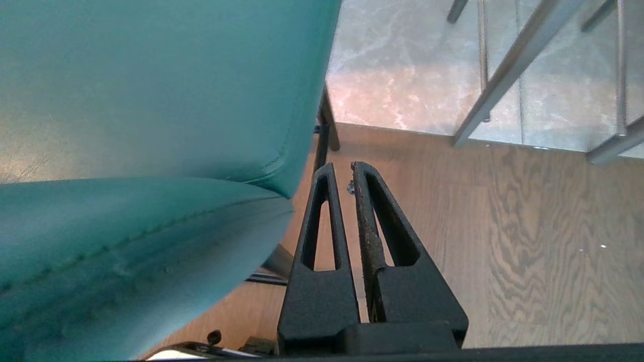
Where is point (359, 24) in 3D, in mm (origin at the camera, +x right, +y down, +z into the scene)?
(114, -489, 1008)

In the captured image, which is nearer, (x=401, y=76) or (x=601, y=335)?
(x=601, y=335)

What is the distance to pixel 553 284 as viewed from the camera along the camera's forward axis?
749mm

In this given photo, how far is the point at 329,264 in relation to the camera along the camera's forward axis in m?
0.805

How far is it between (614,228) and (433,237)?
0.440m

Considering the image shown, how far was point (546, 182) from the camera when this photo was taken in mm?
825

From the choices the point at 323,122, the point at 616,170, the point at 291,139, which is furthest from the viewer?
the point at 616,170

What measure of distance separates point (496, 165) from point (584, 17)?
23.53 inches

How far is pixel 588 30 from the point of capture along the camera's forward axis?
972 millimetres

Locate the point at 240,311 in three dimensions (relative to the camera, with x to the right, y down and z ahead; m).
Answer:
(-0.193, 0.307, 0.759)

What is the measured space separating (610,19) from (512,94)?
16.67 inches

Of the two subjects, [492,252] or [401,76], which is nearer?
[492,252]

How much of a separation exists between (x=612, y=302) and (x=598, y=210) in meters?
0.216

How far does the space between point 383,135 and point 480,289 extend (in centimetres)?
45.2

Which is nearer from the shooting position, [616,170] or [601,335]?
[601,335]

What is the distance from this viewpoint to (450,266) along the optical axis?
77.4 centimetres

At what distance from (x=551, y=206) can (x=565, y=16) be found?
0.508 meters

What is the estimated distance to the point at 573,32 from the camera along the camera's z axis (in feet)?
3.192

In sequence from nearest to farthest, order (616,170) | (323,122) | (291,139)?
1. (291,139)
2. (323,122)
3. (616,170)

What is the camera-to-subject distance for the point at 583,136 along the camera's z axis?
2.825ft

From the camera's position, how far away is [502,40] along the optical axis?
3.178 ft

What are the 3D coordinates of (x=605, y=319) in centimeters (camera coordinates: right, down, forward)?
(63.7, 31.1, 72.1)

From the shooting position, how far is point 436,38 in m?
0.979
